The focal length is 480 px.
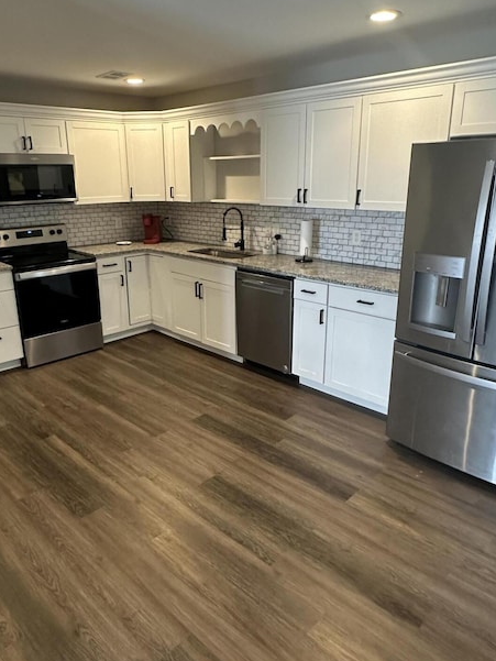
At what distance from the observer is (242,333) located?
4271 millimetres

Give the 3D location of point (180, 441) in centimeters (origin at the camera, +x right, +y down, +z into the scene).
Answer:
(-45, 74, 318)

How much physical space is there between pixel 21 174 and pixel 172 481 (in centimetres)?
318

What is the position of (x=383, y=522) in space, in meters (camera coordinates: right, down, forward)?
(0.68, 0.98, 2.49)

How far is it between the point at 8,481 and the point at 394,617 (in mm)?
2155

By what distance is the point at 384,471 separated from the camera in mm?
2918

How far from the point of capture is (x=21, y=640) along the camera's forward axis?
182 cm

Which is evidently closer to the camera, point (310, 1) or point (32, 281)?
point (310, 1)

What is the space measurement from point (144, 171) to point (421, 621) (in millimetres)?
4608

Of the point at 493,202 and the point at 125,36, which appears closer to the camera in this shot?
the point at 493,202

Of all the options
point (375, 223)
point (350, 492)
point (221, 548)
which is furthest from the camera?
point (375, 223)

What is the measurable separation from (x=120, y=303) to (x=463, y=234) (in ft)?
11.2

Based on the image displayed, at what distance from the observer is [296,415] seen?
3.55m

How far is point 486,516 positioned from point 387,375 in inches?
42.0

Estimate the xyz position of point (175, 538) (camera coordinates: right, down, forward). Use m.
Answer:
(-0.36, 1.02, 2.35)

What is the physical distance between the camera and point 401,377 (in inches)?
120

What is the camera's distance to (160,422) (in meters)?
3.41

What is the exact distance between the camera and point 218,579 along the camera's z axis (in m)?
2.12

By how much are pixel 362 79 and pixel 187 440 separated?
2763 millimetres

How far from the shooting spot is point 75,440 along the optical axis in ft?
10.4

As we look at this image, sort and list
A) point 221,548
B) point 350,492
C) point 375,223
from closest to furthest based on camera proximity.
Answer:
point 221,548, point 350,492, point 375,223

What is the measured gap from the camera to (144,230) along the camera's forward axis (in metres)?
5.42

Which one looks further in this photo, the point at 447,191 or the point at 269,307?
the point at 269,307
